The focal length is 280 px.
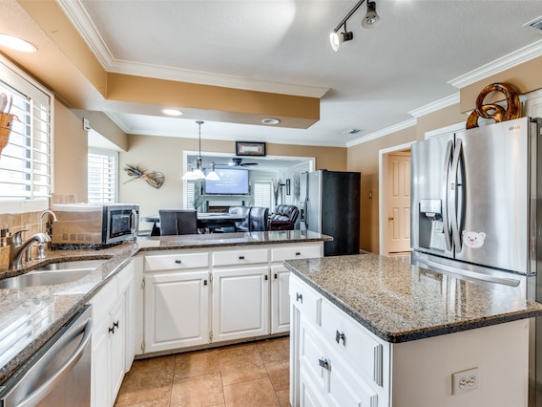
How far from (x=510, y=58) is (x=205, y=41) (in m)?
2.48

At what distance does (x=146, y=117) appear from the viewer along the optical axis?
4.19m

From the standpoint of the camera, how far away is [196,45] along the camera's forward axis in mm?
2154

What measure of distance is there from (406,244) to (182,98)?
15.8 feet

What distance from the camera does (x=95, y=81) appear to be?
2.14 meters

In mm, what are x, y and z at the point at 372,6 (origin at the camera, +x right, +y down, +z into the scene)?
(557, -1078, 1501)

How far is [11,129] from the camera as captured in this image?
154 centimetres

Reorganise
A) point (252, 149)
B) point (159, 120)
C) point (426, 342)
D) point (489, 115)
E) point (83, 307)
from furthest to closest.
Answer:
point (252, 149), point (159, 120), point (489, 115), point (83, 307), point (426, 342)

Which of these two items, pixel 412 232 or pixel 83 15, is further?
pixel 412 232

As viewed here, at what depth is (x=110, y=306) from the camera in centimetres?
159

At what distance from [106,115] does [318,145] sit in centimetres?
392

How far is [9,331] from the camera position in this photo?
889 millimetres

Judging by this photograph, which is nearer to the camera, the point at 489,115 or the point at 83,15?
the point at 83,15

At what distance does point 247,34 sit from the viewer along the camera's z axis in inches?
79.0

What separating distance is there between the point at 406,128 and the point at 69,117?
4.42 metres

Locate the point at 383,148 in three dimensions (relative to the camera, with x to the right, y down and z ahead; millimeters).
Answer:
(2049, -1002, 5000)

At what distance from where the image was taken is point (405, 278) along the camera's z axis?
4.36 ft

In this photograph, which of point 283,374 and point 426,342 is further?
point 283,374

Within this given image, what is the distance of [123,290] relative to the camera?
6.11 ft

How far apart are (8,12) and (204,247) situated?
170 centimetres

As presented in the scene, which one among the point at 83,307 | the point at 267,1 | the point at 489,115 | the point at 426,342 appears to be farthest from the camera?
the point at 489,115

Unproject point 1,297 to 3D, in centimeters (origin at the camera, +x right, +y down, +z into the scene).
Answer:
(-109, 38, 116)

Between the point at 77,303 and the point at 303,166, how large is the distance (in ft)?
25.2
